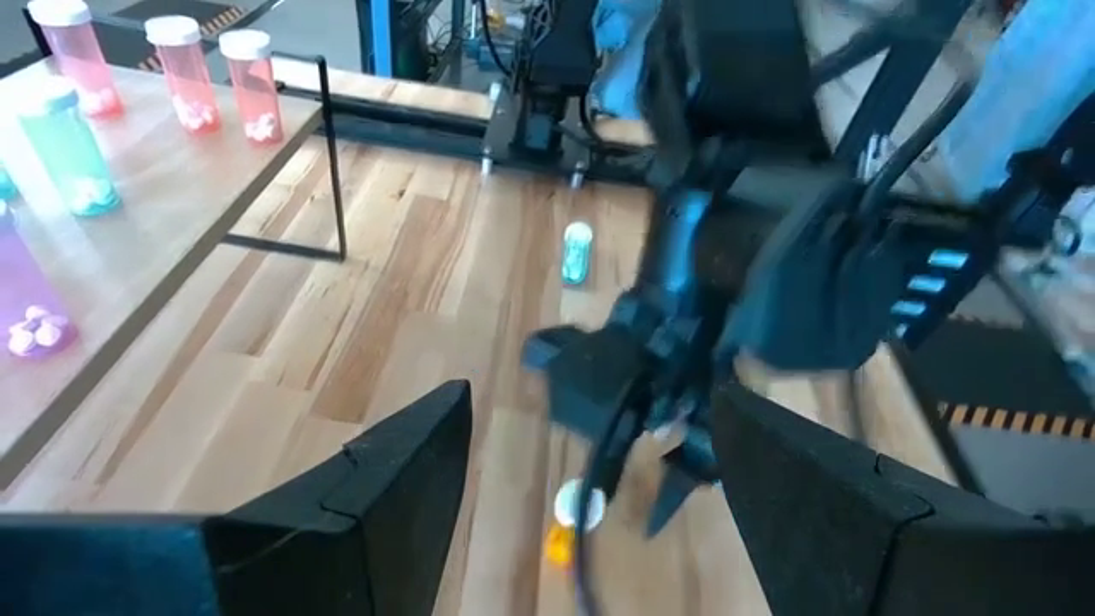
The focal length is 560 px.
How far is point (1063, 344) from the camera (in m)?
1.926
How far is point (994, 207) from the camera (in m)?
0.691
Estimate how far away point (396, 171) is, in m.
0.616
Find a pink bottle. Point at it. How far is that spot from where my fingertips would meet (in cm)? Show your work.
Where the fingertips would meet: at (602, 409), depth ~ 11.0 cm
Pink bottle: at (74, 36), depth ~ 32.2 cm
Ahead = object depth - fingertip depth = 32.2 - 11.0 = 21.2 cm
Right of the fingertips ~ -29.0 cm
Down from the fingertips ~ -18.1 cm
Straight-line distance = sqrt(ahead**2 + right**2 + down**2) = sqrt(21.2**2 + (-29.0)**2 + (-18.1)**2) = 40.2 cm
